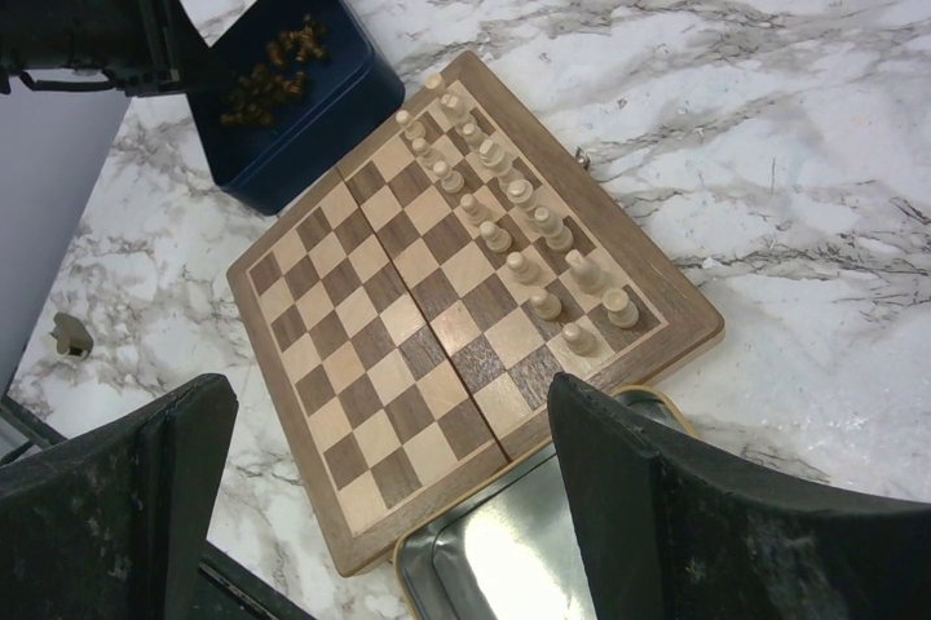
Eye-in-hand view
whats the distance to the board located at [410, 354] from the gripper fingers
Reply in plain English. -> Close to 24.3 cm.
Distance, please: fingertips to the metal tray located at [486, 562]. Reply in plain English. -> Roughly 25.1 cm.
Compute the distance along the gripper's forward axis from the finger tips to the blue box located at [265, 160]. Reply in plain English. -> That'd be 33.1 cm.
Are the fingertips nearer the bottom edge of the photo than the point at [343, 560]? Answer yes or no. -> No.
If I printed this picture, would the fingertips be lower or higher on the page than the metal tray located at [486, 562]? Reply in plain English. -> The fingertips are higher in the picture.
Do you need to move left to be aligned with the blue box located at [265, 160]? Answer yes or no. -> Yes
